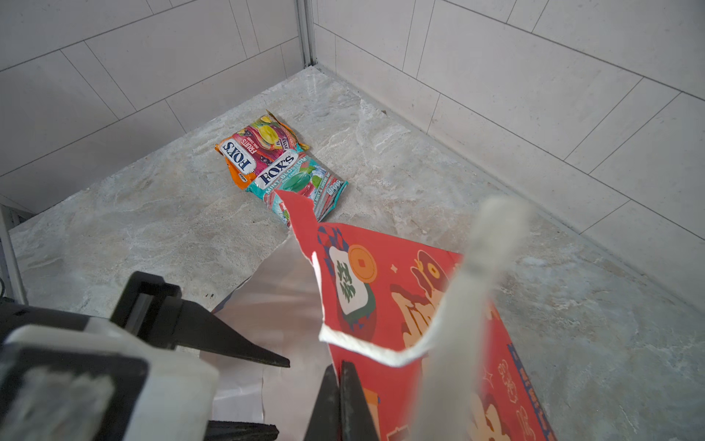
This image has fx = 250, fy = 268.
<question>If I'm looking through this camera, how far away is the spot at pixel (99, 265)?</question>
<answer>Depth: 41.0 centimeters.</answer>
<question>depth of the spot at pixel (326, 304)</question>
<answer>Around 10.2 centimeters.</answer>
<question>Which is closer to the camera if you compare the spot at pixel (601, 182) and the spot at pixel (196, 177)?</question>
<answer>The spot at pixel (601, 182) is in front.</answer>
<question>Given the spot at pixel (527, 218) and the spot at pixel (635, 15), return the one closer to the camera.</question>
<answer>The spot at pixel (635, 15) is in front.</answer>
<question>Find the depth of the spot at pixel (198, 114).</question>
<answer>Somewhere near 61.9 centimeters.</answer>
